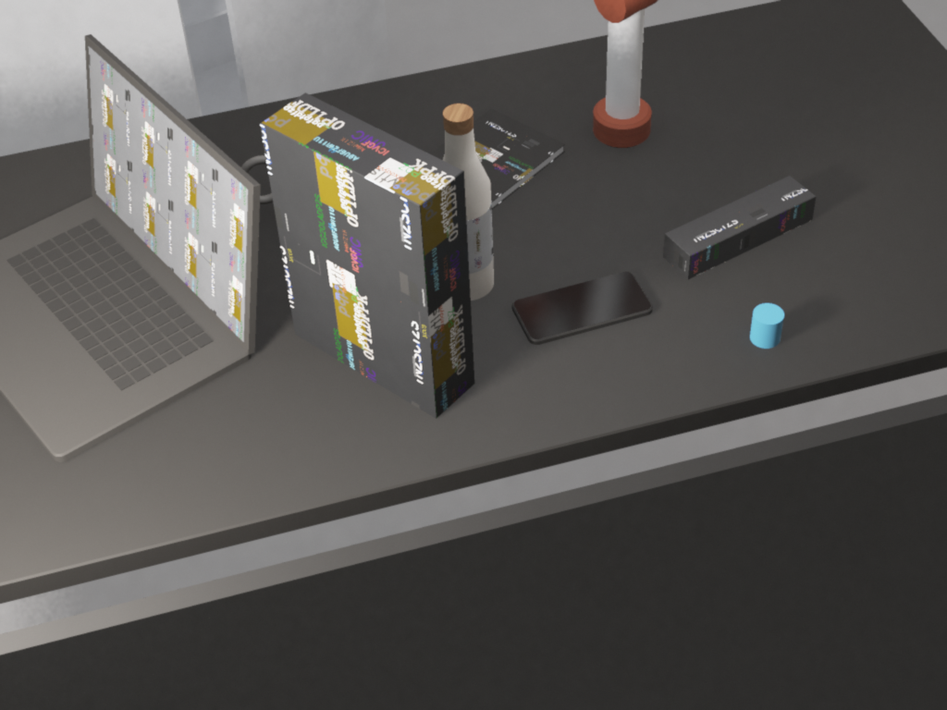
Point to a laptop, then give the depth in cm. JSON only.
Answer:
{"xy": [129, 273], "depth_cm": 171.2}

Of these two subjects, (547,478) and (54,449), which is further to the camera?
(547,478)

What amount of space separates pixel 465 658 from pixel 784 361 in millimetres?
466

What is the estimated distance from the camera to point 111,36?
255.2 centimetres

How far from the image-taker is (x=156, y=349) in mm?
1625

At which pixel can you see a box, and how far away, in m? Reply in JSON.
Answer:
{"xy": [374, 250], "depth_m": 1.451}

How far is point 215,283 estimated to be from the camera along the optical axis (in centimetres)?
162.6

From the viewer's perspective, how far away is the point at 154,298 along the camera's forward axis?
1682 mm

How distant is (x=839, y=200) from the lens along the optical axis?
1776 mm

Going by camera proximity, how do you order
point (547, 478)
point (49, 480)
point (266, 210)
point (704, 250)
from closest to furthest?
point (49, 480)
point (704, 250)
point (266, 210)
point (547, 478)

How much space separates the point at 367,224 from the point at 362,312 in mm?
128

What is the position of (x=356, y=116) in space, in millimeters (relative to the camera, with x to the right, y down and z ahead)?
(-146, -298, 1921)

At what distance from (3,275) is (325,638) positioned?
649mm

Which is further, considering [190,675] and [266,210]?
[266,210]

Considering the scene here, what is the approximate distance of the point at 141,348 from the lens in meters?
1.627

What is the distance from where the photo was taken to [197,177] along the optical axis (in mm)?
1577

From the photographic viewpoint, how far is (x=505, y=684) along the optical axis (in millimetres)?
1463

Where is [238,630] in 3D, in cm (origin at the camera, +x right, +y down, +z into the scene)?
(-19.7, 23.0, 128.5)

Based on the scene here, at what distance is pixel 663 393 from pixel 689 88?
528 millimetres
